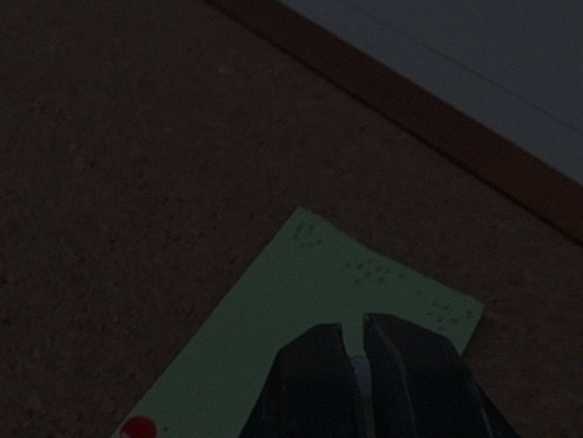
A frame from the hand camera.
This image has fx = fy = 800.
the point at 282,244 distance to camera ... 19.3 cm
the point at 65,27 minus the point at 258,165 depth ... 4.4 cm
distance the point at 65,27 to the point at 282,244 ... 11.7 cm
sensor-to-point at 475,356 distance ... 17.1 cm
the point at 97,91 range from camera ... 23.3 cm
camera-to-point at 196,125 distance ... 22.4 cm
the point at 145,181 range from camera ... 20.6 cm
